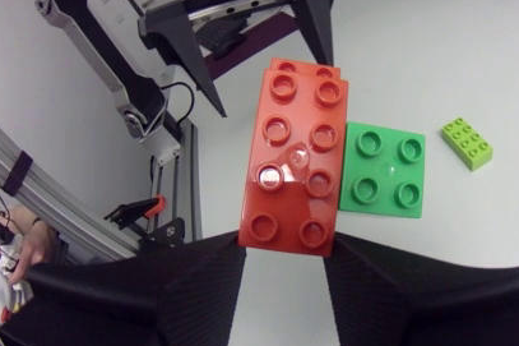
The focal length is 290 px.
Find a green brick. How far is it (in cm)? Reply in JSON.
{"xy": [387, 169], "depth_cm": 9.6}
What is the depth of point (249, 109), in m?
0.561
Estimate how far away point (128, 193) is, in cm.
155.8
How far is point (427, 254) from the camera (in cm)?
24.4
